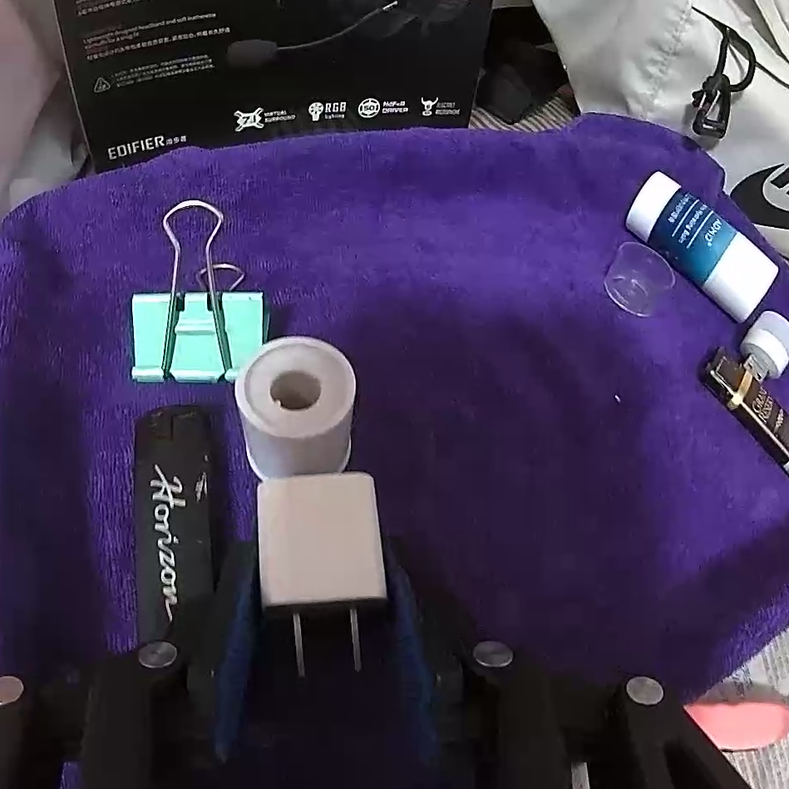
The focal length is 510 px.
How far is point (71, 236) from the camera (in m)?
0.160
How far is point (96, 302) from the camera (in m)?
0.163
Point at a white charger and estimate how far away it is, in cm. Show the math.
Location: (320, 539)
Edge pixels: (259, 579), (385, 568)
Span in the image = √((385 - 259)² + (579 - 568)²) = 126 px
Actual span ≈ 2.6 cm
Distance = focal length × actual span / span in the image = 510 × 2.6 / 126 = 10.5 cm
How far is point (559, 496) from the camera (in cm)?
13.8
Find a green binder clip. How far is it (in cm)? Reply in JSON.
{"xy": [204, 337], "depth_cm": 14.8}
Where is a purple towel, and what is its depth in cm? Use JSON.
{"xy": [546, 446], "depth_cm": 14.6}
